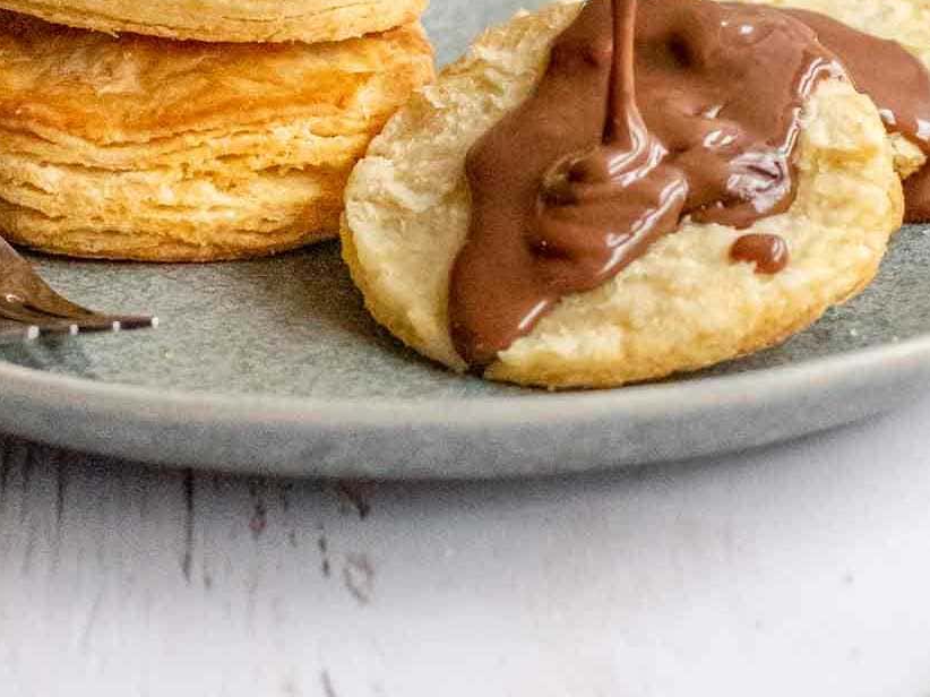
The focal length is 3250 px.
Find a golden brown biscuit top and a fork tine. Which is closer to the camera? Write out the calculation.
Golden brown biscuit top: at (148, 78), depth ≈ 43.5 cm
Fork tine: at (77, 311), depth ≈ 39.5 cm
Depths: 39.5 < 43.5
Closer to the camera: fork tine
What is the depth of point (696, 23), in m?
0.428
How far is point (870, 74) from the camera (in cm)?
44.2
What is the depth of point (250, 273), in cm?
43.0
